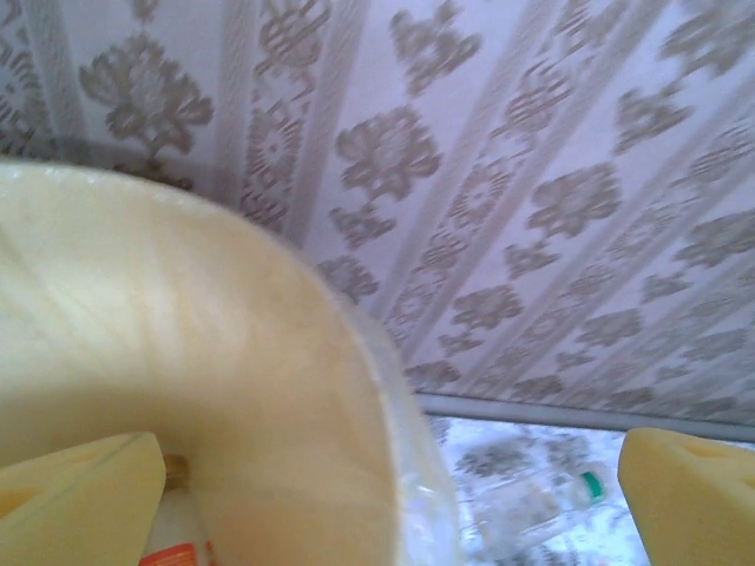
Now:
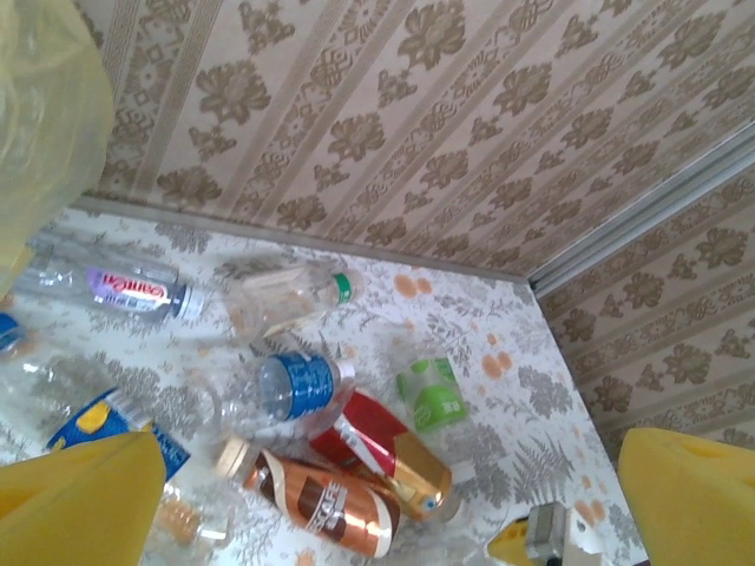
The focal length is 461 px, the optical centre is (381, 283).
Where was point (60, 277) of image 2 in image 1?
hidden
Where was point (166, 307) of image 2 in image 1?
hidden
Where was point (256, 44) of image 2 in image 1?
[517, 273]
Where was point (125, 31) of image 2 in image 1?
[399, 279]
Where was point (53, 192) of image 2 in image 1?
out of view
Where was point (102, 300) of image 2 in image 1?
hidden
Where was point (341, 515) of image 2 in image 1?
out of view
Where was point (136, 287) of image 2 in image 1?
hidden
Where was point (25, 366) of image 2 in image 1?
out of view
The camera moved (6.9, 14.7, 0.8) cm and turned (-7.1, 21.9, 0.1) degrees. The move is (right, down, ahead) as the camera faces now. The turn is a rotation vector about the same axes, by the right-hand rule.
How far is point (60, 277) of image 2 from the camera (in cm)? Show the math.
In image 1: hidden, so can't triangulate
Depth by eye ≈ 37.2 cm
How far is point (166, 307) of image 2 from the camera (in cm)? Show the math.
In image 1: hidden, so can't triangulate
Depth by eye ≈ 40.4 cm
